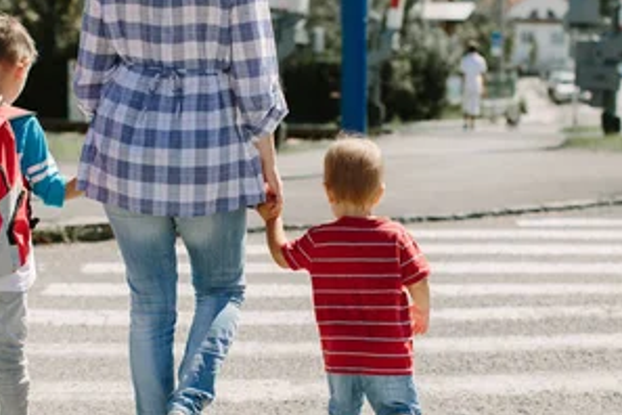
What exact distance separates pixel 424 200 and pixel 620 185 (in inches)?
83.3

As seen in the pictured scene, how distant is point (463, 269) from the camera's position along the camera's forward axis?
9810 mm

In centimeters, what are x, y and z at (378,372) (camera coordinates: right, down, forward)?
(20, 50, 474)

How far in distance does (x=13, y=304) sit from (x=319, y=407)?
1548mm

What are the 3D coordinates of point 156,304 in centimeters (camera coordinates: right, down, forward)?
(-48, 30, 474)

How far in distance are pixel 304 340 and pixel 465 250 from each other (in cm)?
353

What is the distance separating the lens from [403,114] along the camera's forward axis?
34.9 metres

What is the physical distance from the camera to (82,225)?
36.7 feet

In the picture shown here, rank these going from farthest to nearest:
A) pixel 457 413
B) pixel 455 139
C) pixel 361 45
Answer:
pixel 455 139
pixel 361 45
pixel 457 413

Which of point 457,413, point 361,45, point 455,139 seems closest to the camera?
point 457,413

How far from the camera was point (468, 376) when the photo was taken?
6559mm

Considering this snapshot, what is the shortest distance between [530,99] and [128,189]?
2893 inches

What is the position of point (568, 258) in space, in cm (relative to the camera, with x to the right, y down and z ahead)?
(170, 34, 1029)

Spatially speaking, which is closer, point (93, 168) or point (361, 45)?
point (93, 168)

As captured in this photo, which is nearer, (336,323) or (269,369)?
(336,323)

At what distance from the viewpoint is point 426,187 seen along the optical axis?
1466 cm

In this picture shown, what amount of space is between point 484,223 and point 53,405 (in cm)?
689

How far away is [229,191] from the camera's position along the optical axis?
4575 mm

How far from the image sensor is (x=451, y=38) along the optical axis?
125ft

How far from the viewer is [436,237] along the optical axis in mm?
11426

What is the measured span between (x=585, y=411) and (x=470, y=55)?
76.4 feet

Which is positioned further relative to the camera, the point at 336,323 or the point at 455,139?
the point at 455,139

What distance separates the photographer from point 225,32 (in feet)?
15.0
